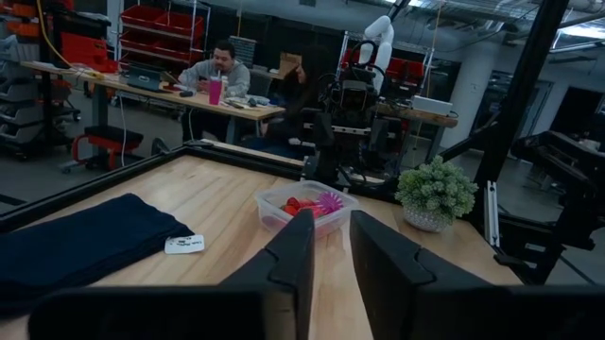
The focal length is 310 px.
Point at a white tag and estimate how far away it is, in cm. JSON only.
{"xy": [187, 245], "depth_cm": 42.4}
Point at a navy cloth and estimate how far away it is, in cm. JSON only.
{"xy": [60, 254], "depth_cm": 34.0}
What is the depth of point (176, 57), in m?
5.054
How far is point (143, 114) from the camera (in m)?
4.134
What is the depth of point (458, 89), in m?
5.072
